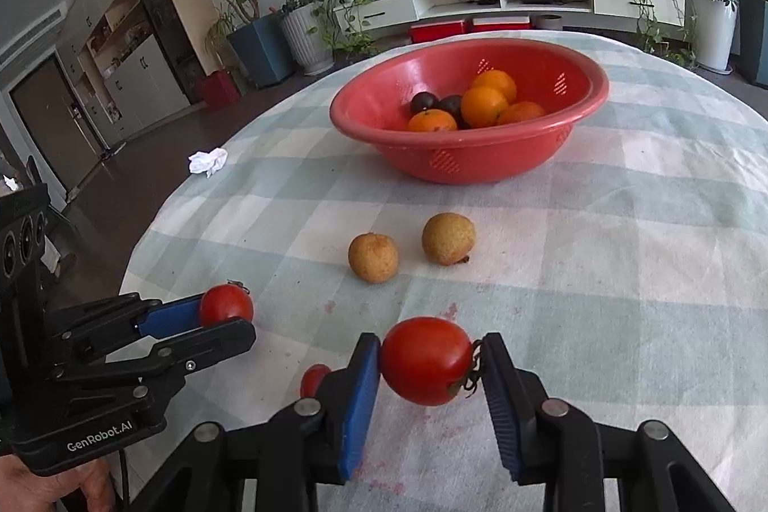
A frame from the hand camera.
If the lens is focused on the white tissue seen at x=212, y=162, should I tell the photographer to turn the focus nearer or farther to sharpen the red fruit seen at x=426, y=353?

nearer

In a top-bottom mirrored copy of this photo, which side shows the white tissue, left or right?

left

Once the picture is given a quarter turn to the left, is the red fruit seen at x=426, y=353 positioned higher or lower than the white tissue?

higher

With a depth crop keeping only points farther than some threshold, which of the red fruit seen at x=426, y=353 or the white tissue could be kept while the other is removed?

the white tissue

